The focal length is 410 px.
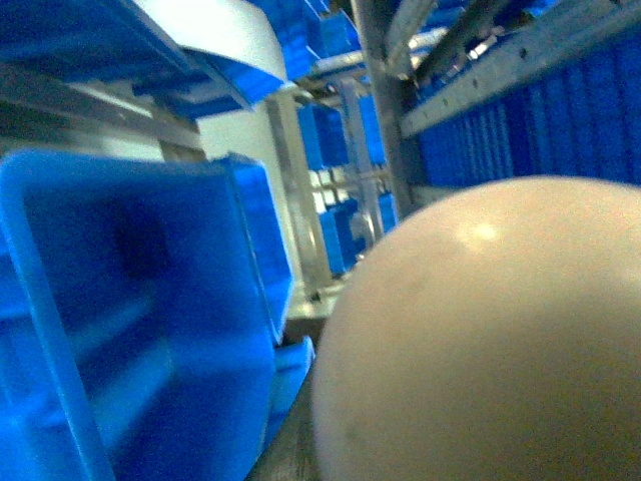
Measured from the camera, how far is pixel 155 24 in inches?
16.03

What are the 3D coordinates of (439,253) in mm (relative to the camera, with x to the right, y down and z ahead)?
(19, 1, 70)

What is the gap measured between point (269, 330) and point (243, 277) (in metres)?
0.09

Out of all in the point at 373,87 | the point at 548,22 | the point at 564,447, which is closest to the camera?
the point at 564,447

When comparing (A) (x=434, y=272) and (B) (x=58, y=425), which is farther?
(B) (x=58, y=425)

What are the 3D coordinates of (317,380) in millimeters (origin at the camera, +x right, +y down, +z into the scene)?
(-2, 25, 77)

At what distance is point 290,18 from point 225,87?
18.2 centimetres

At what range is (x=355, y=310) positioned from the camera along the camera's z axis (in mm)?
75

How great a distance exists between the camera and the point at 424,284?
0.223 feet

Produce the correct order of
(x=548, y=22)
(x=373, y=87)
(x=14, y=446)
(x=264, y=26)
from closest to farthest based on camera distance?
(x=14, y=446)
(x=548, y=22)
(x=264, y=26)
(x=373, y=87)

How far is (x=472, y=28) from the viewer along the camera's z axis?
526 mm

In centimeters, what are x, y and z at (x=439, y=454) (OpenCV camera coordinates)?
(1.6, 2.9, 5.7)

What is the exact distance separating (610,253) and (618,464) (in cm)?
2.9

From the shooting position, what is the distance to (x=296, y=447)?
2.91 inches

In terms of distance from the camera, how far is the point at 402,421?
61mm

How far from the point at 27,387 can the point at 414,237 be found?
0.655ft

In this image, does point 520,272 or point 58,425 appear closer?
point 520,272

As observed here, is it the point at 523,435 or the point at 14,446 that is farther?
the point at 14,446

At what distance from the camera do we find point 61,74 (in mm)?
482

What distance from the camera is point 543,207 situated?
0.226 ft

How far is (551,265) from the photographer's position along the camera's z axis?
2.42 inches

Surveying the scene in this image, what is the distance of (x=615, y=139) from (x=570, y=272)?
1.154 feet

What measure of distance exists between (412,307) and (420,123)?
2.419ft
